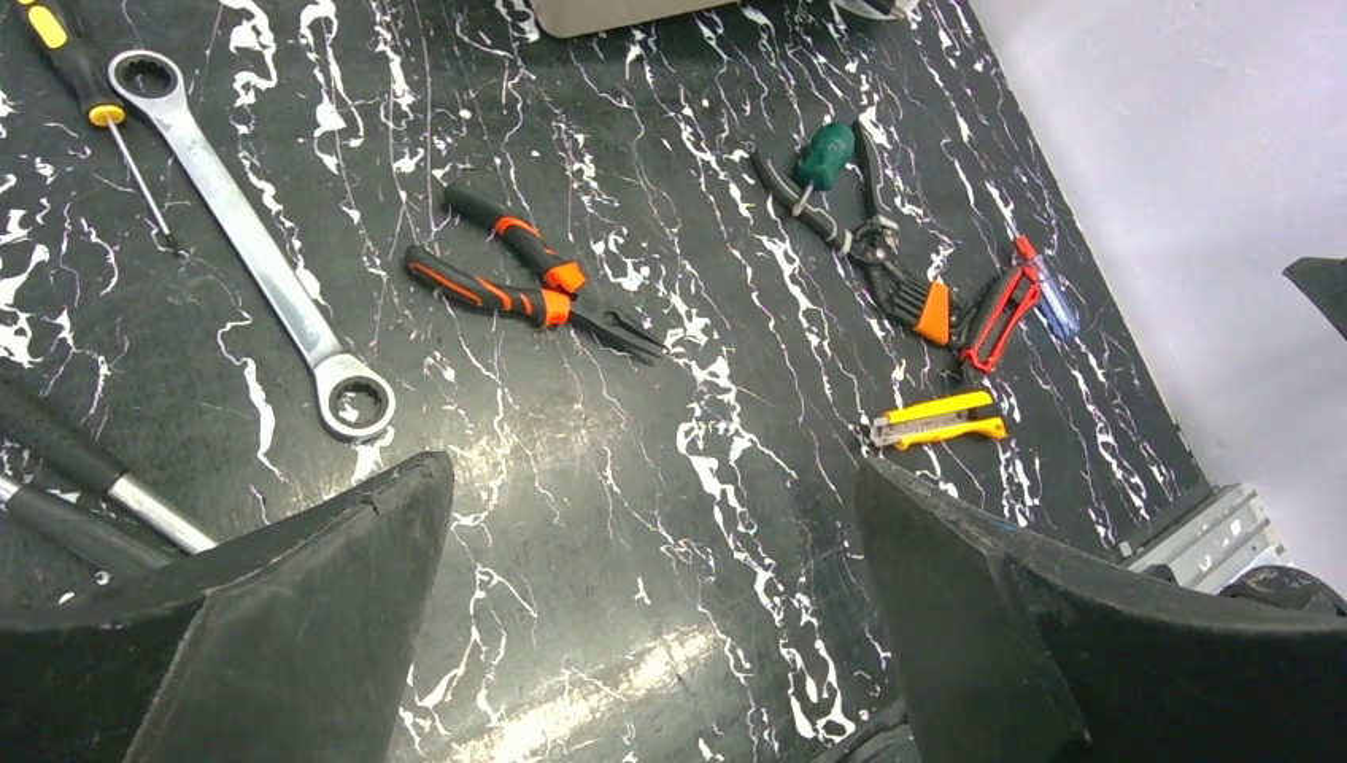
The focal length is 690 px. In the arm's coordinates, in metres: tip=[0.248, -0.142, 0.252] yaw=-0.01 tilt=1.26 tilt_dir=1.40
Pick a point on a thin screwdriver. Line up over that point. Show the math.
Thin screwdriver: pixel (81, 72)
Going straight down, the gripper lands at: (449, 563)
Offset right in the picture ≈ -0.202 m
Offset up in the picture ≈ 0.226 m
Picture right, in the arm's axes = (cos(yaw), sin(yaw)) = (cos(-0.01), sin(-0.01)) = (1.000, -0.010)
Picture up, in the arm's axes = (-sin(yaw), cos(yaw)) = (0.010, 1.000)
Move = offset right × picture right + offset up × picture up = -0.202 × (1.000, -0.010) + 0.226 × (0.010, 1.000) = (-0.200, 0.228) m
Goal = tip + move = (0.248, -0.142) + (-0.200, 0.228) = (0.048, 0.086) m
Length of the move = √((-0.200)² + 0.228²) = 0.303 m
Lined up before the move (within 0.02 m)? 0.303 ≥ 0.02, so no
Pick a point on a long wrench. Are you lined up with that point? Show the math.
Long wrench: pixel (247, 239)
Going straight down, the gripper lands at: (449, 563)
Offset right in the picture ≈ -0.118 m
Offset up in the picture ≈ 0.155 m
Picture right, in the arm's axes = (cos(yaw), sin(yaw)) = (cos(-0.01), sin(-0.01)) = (1.000, -0.010)
Picture up, in the arm's axes = (-sin(yaw), cos(yaw)) = (0.010, 1.000)
Move = offset right × picture right + offset up × picture up = -0.118 × (1.000, -0.010) + 0.155 × (0.010, 1.000) = (-0.116, 0.156) m
Goal = tip + move = (0.248, -0.142) + (-0.116, 0.156) = (0.132, 0.014) m
Length of the move = √((-0.116)² + 0.156²) = 0.194 m
Lined up (within 0.02 m)? 0.194 ≥ 0.02, so no
